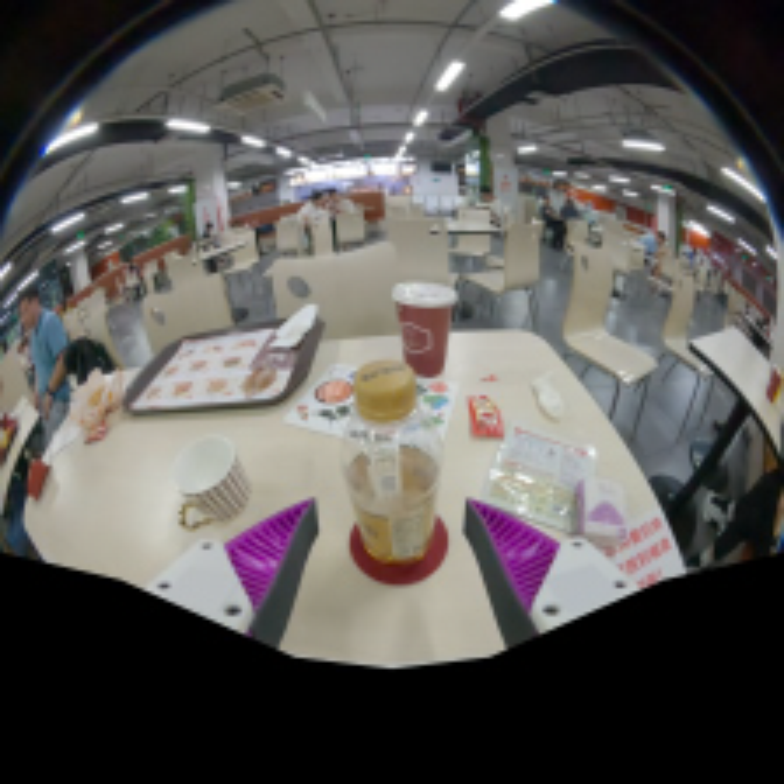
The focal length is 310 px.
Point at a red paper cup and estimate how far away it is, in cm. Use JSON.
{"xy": [425, 330], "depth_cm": 40.4}
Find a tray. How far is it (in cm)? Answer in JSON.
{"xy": [218, 365], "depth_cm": 52.2}
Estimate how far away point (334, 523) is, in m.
0.272
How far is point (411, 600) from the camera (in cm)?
20.6
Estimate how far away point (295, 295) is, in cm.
74.8
